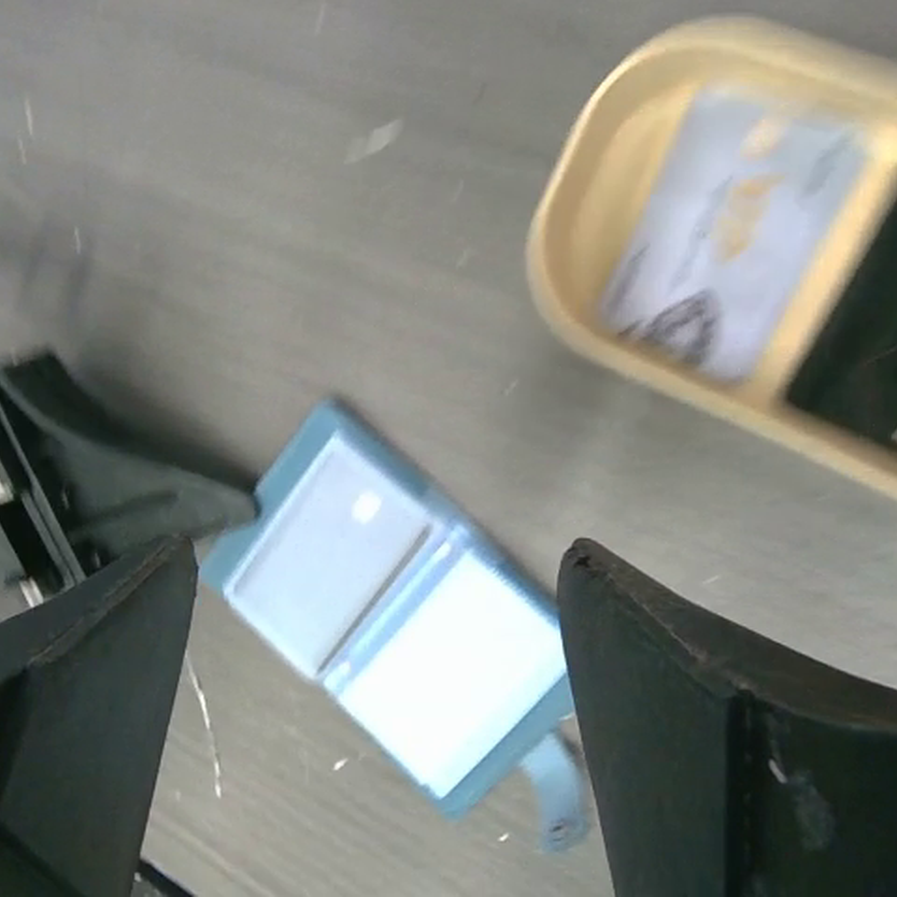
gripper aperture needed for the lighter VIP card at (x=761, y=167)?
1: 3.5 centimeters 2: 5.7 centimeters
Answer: 2
